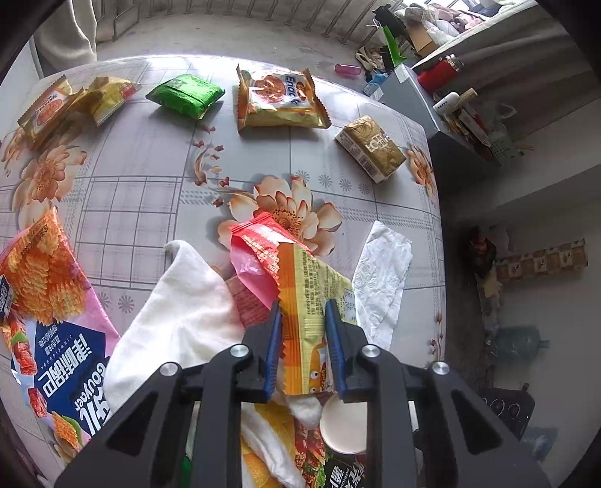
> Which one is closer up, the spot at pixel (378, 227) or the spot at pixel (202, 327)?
The spot at pixel (202, 327).
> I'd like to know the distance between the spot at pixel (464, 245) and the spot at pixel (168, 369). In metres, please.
Approx. 1.369 metres.
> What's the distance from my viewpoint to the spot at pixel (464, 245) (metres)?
Approx. 1.046 metres.
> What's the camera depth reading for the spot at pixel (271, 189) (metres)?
Approx. 0.205 metres.
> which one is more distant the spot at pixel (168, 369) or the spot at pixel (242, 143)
The spot at pixel (242, 143).
